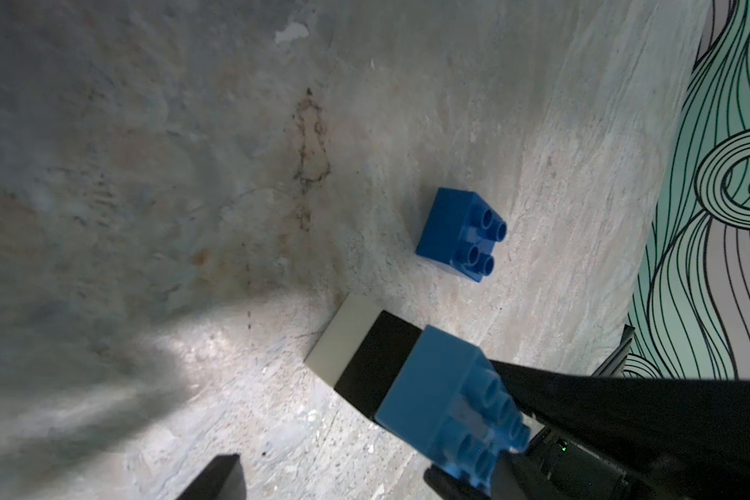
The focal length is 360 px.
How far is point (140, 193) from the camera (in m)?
0.089
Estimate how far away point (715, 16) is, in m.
0.441
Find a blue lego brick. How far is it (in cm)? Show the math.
Position in the image: (448, 409)
Edge pixels: (427, 456), (491, 365)
Apparent span = sqrt((491 - 427)^2 + (456 - 365)^2) = 111 px
Real span ≈ 3.2 cm
Depth = focal length * real span / apparent span = 360 * 3.2 / 111 = 10.4 cm
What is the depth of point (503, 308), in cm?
23.8
